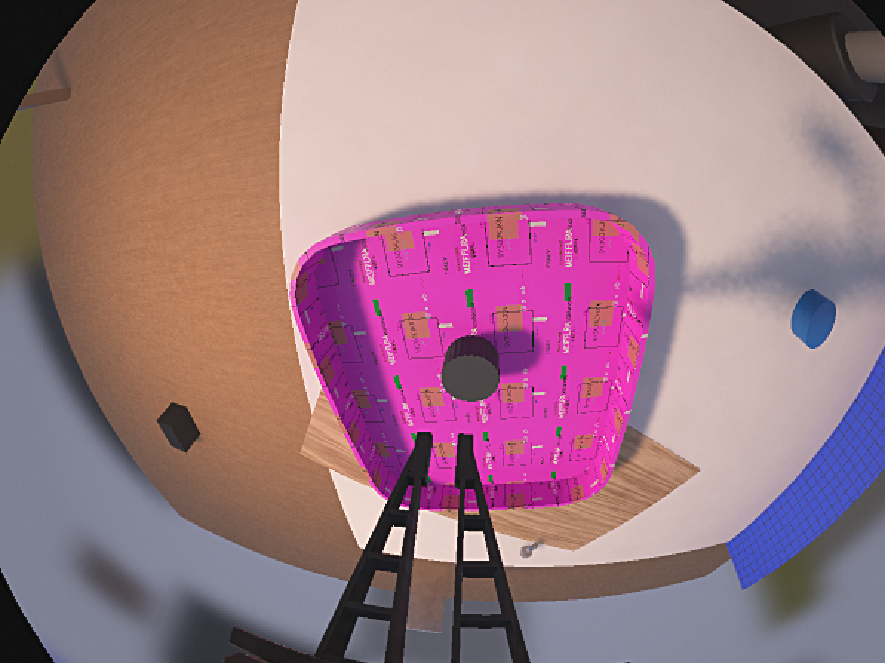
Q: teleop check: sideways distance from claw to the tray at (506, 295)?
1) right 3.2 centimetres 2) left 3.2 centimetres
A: 1
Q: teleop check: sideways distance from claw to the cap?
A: right 0.9 centimetres
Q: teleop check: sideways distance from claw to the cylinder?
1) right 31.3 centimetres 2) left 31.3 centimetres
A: 1
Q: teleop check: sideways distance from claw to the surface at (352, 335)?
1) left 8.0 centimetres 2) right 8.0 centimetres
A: 1
